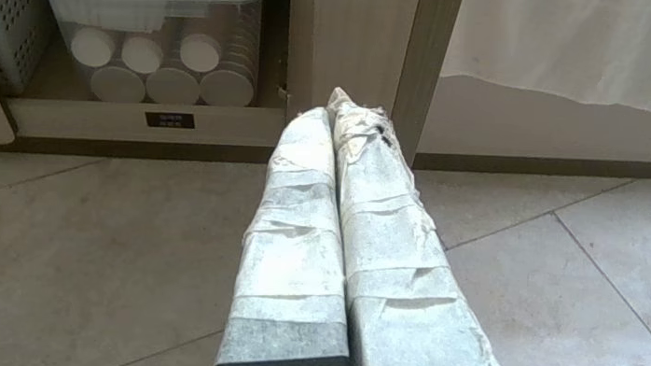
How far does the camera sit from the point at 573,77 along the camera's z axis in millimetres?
791

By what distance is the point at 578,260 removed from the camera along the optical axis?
88.8 centimetres

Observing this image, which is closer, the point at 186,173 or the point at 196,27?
the point at 196,27

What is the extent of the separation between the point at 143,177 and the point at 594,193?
703 millimetres

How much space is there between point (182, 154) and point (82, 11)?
273mm

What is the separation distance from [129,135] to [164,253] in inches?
7.40

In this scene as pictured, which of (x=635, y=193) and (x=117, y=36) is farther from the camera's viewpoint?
(x=635, y=193)

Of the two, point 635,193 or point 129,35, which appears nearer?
point 129,35

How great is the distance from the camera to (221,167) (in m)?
0.945

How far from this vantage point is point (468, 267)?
0.865 meters

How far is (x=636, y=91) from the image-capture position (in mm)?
810

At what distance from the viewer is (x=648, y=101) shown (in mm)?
823

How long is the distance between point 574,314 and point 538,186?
213 millimetres

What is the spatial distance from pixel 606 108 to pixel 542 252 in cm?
22.1

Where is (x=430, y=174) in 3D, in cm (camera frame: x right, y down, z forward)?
(16.2, -1.4, 96.5)

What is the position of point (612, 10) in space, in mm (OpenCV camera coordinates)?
(329, -199, 706)

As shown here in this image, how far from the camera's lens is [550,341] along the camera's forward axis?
809mm

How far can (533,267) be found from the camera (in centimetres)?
87.4

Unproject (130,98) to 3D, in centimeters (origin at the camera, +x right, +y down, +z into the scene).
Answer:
(-29.3, -12.5, 87.1)

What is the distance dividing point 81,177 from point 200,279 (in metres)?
0.264

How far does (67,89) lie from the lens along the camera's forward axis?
88.4cm
